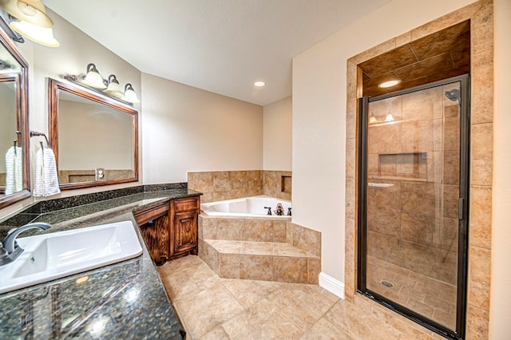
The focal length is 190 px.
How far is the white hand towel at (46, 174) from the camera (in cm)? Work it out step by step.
Opposite edges: (46, 147), (45, 196)
Real size ~ 38.4 cm
Size in the image = sqrt((46 - 45)**2 + (196 - 147)**2) = 49 px
Depth = focal length * real size / size in the image = 190 * 38.4 / 49 = 148.9 cm
